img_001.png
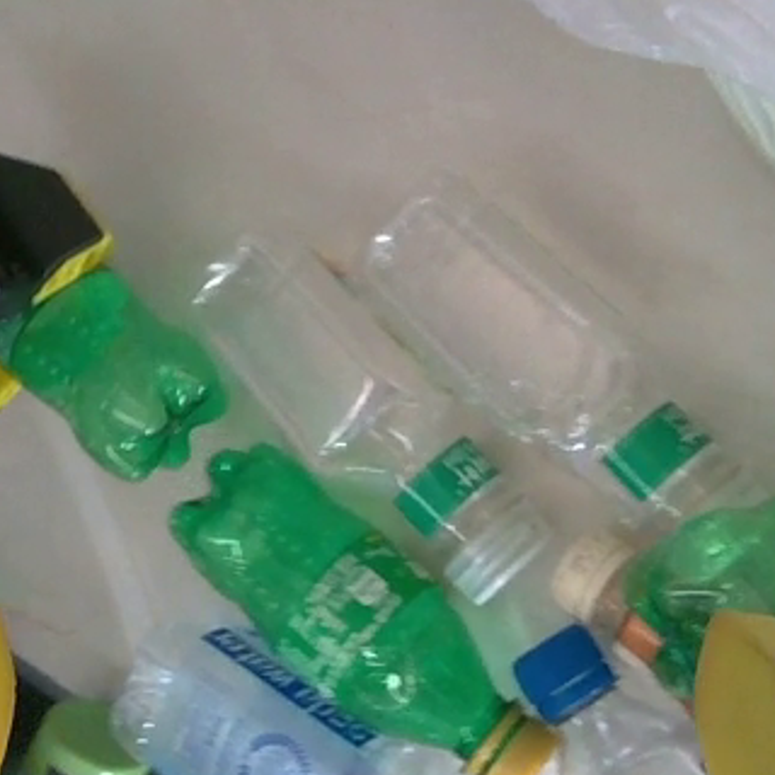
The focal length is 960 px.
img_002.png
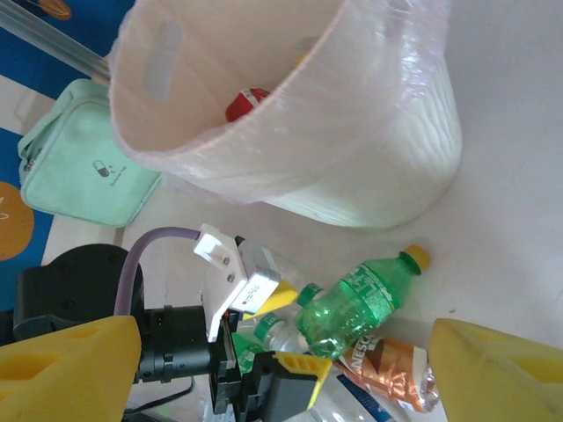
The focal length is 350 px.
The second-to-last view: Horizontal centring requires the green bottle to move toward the right.
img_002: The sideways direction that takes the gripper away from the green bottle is left.
